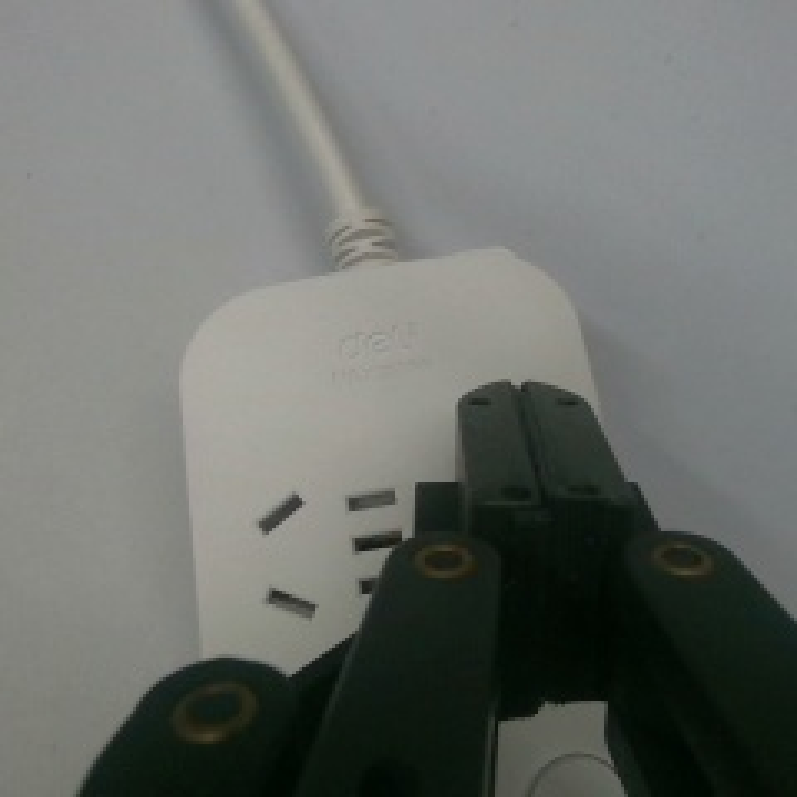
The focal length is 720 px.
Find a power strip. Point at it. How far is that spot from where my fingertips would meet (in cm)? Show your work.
Where the fingertips would meet: pixel (494, 440), depth ~ 11.2 cm
Power strip: pixel (333, 360), depth ~ 11.7 cm
Ahead = object depth - fingertip depth = 11.7 - 11.2 = 0.5 cm
Right of the fingertips ~ -2.6 cm
Down from the fingertips ~ -1.3 cm
Straight-line distance = sqrt(ahead**2 + right**2 + down**2) = sqrt(0.5**2 + (-2.6)**2 + (-1.3)**2) = 2.9 cm
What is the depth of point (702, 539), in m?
0.073
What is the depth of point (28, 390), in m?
0.149
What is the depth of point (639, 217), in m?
0.161
